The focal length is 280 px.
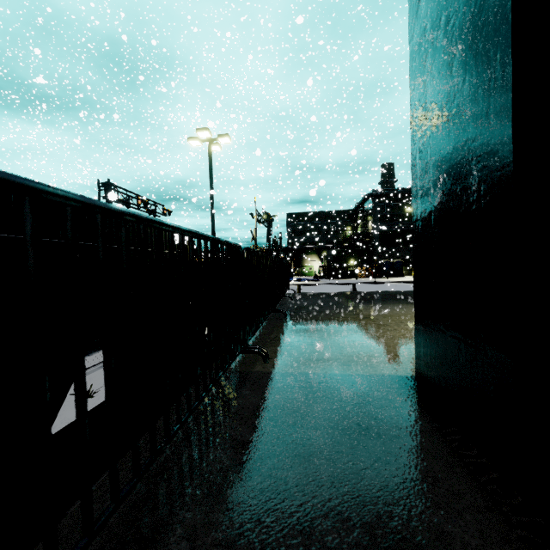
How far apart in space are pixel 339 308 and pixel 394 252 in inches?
1832

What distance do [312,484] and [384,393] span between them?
87 cm

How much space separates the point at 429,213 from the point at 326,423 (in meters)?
1.27

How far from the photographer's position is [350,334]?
10.2 feet

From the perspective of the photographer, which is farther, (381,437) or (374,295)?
(374,295)

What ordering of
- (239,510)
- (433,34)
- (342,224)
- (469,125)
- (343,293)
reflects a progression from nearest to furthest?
(239,510) → (469,125) → (433,34) → (343,293) → (342,224)

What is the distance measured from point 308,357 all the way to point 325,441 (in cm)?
113

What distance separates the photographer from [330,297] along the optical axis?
6.73m

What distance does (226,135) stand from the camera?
15.5m

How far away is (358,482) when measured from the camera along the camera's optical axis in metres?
1.00

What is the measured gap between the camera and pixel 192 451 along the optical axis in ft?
3.93

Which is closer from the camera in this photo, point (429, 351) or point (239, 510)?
point (239, 510)

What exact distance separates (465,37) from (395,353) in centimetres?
211

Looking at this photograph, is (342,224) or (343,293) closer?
(343,293)

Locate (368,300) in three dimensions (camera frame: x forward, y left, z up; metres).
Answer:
(6.01, -2.04, -0.55)

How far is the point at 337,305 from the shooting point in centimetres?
540

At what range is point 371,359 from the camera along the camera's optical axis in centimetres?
227

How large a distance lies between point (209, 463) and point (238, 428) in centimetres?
26

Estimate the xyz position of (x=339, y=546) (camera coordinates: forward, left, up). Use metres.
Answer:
(0.77, -0.18, -0.76)

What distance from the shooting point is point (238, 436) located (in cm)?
130

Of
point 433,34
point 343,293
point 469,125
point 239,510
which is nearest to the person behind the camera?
point 239,510

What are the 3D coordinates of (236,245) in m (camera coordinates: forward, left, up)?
(2.06, 0.29, 0.22)

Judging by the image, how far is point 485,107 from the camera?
105cm
